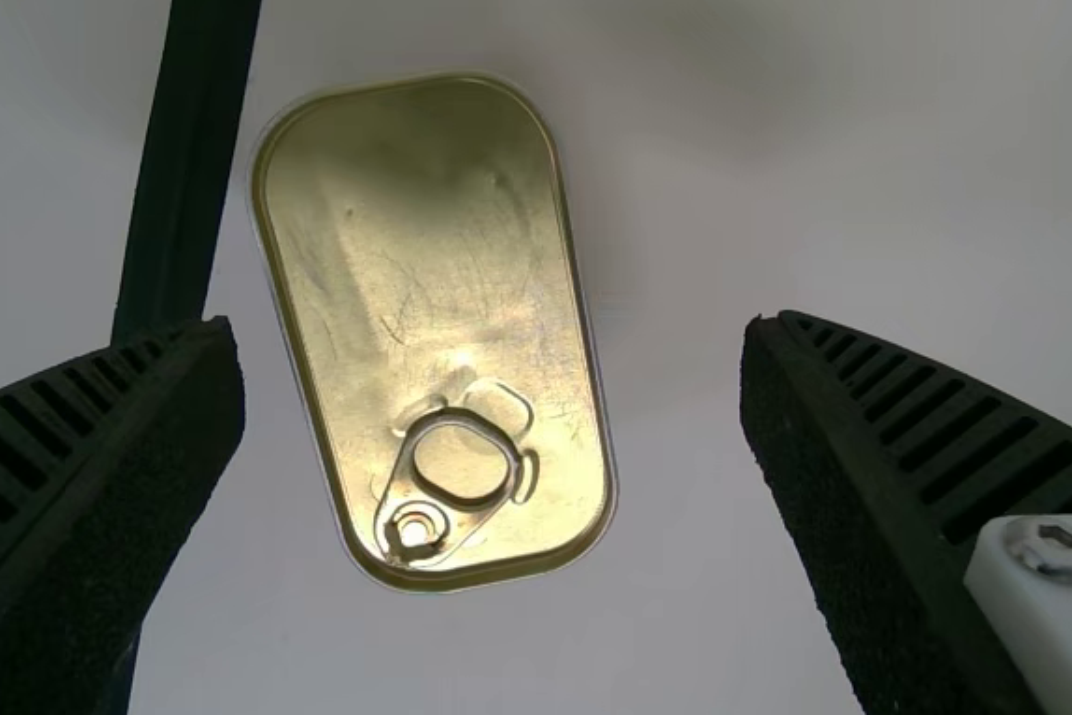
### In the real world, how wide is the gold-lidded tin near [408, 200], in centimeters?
5.4 cm

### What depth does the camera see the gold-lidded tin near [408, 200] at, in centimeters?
12.9 cm

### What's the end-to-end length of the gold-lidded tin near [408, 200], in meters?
0.099 m

